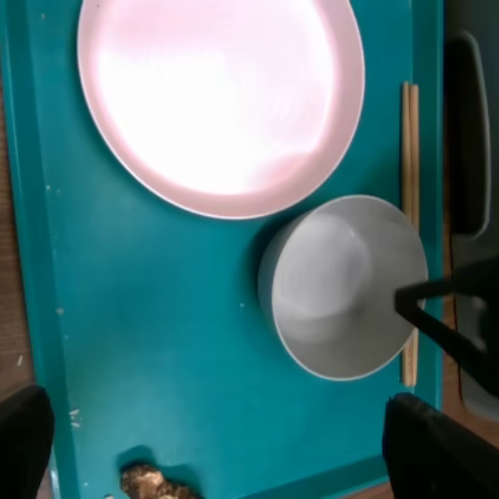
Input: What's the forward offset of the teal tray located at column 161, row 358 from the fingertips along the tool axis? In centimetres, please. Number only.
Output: 16.5
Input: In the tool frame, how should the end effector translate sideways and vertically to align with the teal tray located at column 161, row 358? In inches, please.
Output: 1.5 left and 4.8 down
